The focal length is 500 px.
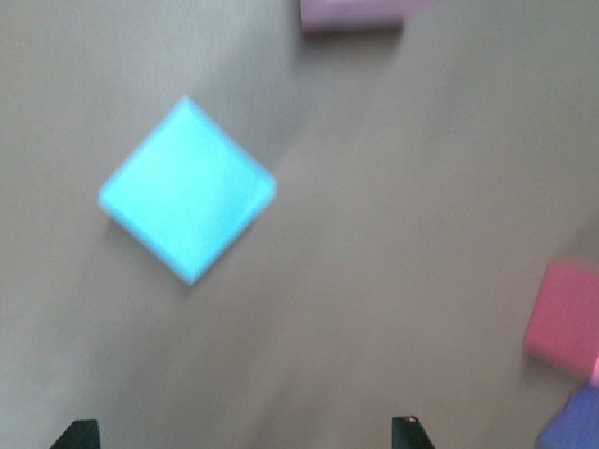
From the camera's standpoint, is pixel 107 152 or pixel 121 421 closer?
pixel 107 152

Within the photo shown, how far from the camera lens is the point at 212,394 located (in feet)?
0.998

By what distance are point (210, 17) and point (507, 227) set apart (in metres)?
0.224

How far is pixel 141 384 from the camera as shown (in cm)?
29.5

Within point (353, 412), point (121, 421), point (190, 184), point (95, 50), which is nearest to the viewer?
point (190, 184)

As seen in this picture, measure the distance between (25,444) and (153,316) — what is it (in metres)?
0.111

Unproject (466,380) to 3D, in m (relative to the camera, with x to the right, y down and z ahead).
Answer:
(0.113, 0.106, 0.336)

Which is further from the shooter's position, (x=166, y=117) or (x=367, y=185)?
(x=367, y=185)

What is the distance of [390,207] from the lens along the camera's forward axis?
31.0cm

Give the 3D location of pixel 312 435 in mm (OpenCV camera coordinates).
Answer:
(8, 138, 320)

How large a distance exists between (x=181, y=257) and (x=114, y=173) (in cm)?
8.1

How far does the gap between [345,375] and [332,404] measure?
2.2 cm

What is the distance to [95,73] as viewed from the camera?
268 millimetres

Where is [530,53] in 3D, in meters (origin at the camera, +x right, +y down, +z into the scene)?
(0.142, -0.106, 0.314)

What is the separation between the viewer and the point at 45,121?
0.266 metres

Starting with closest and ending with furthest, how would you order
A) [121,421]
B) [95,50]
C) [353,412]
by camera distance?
[95,50] → [121,421] → [353,412]

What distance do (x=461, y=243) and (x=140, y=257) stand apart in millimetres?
200

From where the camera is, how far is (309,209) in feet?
0.985

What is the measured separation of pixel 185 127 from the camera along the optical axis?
222 millimetres

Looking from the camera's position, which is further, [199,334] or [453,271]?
[453,271]

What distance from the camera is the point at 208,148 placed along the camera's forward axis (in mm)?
225

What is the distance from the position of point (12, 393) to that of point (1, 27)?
0.205m

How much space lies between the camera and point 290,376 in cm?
31.2
